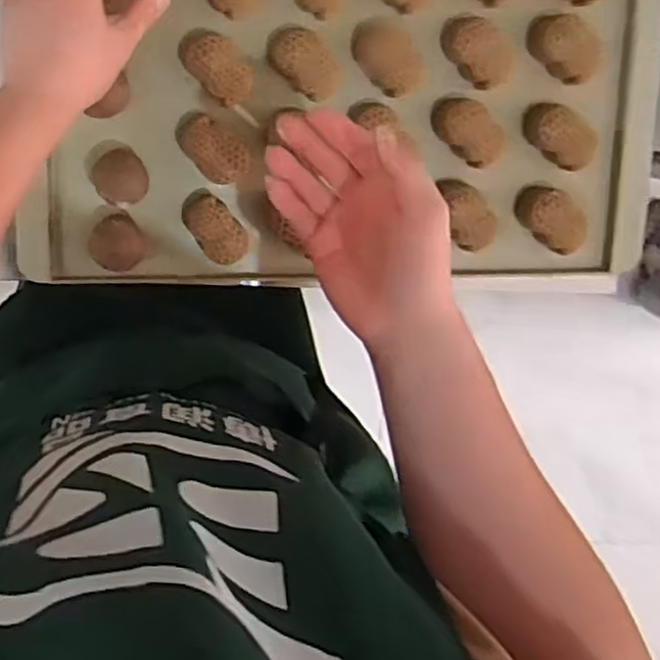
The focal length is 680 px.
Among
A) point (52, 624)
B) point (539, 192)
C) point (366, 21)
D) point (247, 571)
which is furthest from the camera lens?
point (539, 192)

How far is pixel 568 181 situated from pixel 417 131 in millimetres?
156

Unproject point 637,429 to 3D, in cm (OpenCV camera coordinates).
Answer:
(70.4, 20.1, 196.7)

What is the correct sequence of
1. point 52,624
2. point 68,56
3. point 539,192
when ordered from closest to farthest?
1. point 52,624
2. point 68,56
3. point 539,192

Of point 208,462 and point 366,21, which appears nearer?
point 208,462

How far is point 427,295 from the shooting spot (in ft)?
1.51

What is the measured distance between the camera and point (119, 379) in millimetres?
534

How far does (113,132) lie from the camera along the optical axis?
56.5 cm

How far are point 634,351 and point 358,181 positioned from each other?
60.07 inches

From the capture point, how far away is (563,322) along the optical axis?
6.081 feet

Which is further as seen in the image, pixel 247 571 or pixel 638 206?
pixel 638 206

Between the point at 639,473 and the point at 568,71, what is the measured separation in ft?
5.10

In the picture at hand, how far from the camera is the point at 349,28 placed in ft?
1.93

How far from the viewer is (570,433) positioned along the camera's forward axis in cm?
199.5

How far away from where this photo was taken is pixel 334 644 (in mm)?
301

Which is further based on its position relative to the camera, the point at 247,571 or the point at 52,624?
the point at 247,571

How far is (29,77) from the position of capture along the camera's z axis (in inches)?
15.51

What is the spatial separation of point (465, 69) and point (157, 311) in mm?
413

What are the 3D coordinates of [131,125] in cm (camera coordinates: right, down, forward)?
(-17.8, -18.5, 56.6)

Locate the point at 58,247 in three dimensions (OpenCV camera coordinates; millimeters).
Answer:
(-246, -74, 575)

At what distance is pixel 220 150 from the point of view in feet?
1.86

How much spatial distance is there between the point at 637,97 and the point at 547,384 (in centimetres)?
129.5

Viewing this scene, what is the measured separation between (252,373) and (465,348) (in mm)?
163
